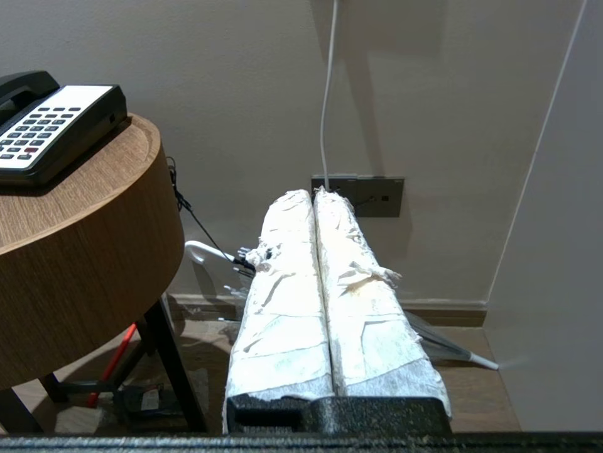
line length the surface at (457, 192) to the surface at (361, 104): 26 centimeters
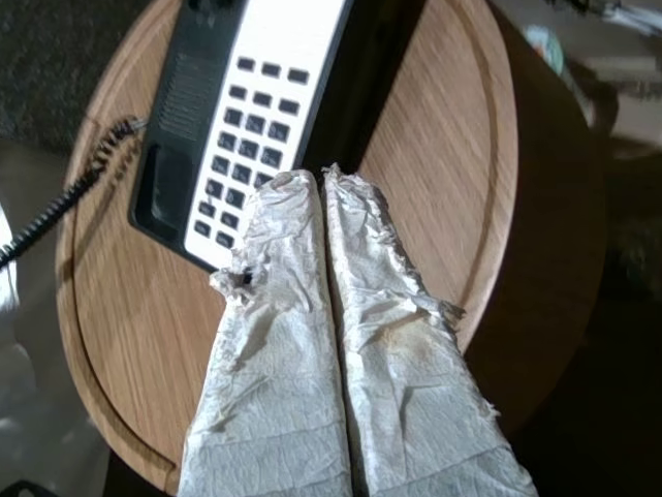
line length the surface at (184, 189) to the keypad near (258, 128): 8 centimeters
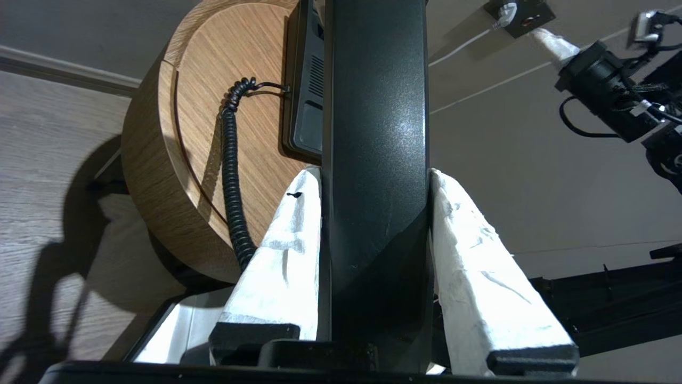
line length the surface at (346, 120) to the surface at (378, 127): 1 centimeter
